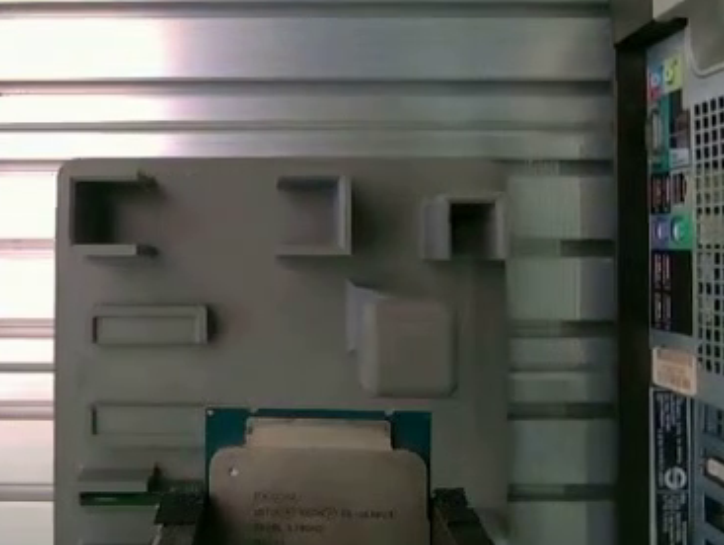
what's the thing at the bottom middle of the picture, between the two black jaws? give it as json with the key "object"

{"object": "cpu"}

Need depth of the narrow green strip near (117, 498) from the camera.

0.351 metres

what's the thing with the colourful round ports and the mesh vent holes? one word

computer

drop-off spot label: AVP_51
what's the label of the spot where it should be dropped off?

AVP_51

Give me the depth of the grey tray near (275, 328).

0.379 metres

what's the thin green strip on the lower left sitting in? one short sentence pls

it's sitting in a holder on the grey tray.

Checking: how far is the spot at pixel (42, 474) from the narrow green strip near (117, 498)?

0.053 metres

